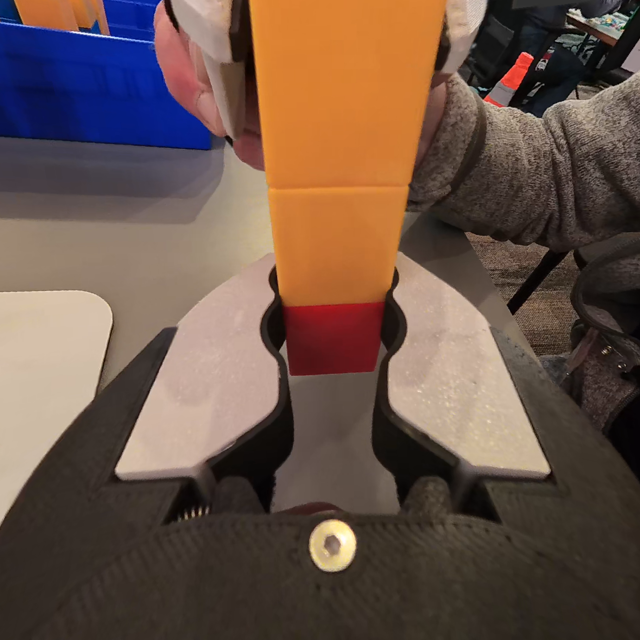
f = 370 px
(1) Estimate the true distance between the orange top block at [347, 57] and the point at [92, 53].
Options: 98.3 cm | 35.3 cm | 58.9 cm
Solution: 35.3 cm
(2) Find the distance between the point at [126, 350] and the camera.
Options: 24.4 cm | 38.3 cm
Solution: 24.4 cm
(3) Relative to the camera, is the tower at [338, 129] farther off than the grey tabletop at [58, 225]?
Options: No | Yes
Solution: No
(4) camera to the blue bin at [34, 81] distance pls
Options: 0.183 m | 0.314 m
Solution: 0.314 m
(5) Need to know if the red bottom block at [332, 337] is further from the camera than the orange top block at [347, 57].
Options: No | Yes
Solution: Yes
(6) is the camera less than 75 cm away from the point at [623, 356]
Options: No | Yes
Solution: Yes
